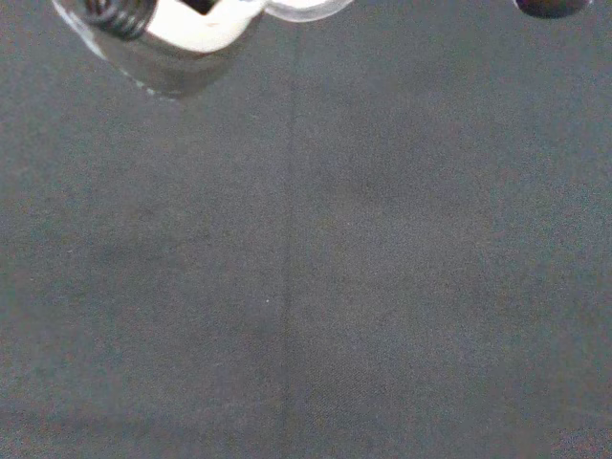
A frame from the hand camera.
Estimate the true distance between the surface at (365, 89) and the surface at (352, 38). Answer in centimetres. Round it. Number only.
4

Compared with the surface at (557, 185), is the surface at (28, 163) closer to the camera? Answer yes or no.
yes

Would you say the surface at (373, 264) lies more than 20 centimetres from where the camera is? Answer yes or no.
yes

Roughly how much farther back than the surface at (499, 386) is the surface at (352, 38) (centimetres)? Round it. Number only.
10

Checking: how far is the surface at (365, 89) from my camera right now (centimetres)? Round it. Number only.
34

